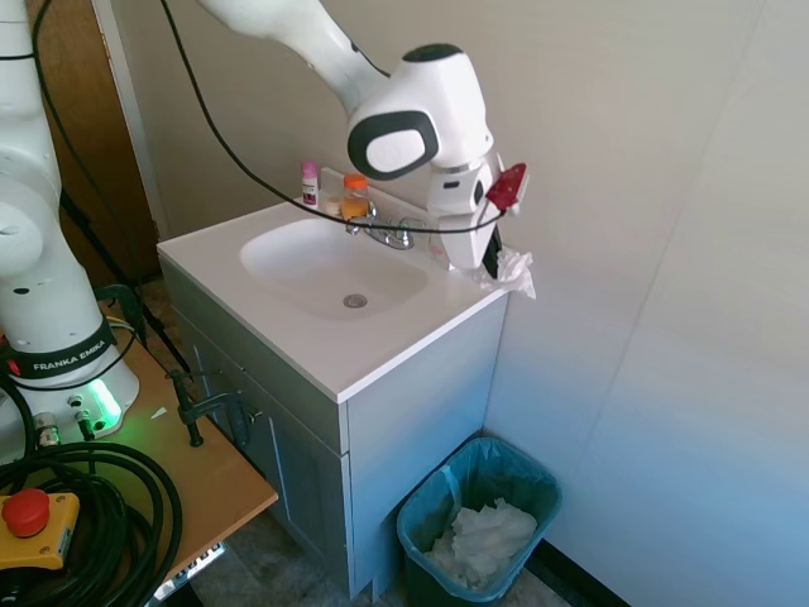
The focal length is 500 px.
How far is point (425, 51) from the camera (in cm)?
55.2
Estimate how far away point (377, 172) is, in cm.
60.3
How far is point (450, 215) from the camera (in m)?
0.626
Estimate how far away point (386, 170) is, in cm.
59.9
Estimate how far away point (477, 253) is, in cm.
64.9
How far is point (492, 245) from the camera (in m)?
0.722
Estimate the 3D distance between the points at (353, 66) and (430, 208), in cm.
21.2
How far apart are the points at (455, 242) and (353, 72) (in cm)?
26.0
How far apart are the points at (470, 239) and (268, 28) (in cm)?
32.9
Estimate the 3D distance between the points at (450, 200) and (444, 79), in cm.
13.6
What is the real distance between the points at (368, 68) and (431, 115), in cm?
14.2
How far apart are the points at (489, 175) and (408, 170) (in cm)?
10.4
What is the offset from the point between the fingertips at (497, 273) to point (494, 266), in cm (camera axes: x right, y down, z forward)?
-0.8, -1.0, -2.5
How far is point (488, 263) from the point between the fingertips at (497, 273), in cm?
3.4
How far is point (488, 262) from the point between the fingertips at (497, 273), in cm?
3.7
